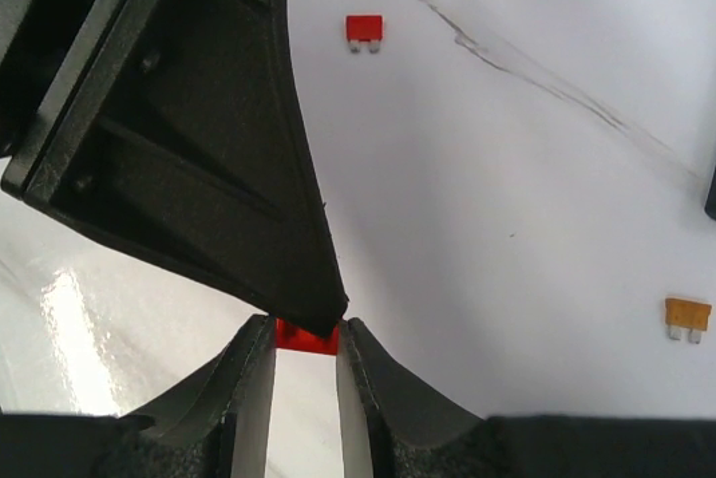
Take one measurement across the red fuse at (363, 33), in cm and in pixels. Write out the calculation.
Real size ≈ 1.8 cm
Edges: (347, 33), (382, 33)
Size in the image = 382 − 347 = 35 px
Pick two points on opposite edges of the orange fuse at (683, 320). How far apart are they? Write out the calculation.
Real size ≈ 1.9 cm
Edges: (665, 317), (707, 324)
Size in the image = √((707 − 665)² + (324 − 317)²) = 43 px
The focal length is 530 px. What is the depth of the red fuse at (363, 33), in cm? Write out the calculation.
Distance = focal length × real size / size in the image = 530 × 1.8 / 35 = 27.3 cm
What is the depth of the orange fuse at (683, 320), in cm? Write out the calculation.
Distance = focal length × real size / size in the image = 530 × 1.9 / 43 = 23.4 cm
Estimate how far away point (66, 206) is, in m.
0.11
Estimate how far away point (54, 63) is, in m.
0.10
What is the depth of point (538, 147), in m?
0.26
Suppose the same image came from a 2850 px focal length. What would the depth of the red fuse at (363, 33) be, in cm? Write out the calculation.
Distance = focal length × real size / size in the image = 2850 × 1.8 / 35 = 146.6 cm
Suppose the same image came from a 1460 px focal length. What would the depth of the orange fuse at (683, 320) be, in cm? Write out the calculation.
Distance = focal length × real size / size in the image = 1460 × 1.9 / 43 = 64.5 cm
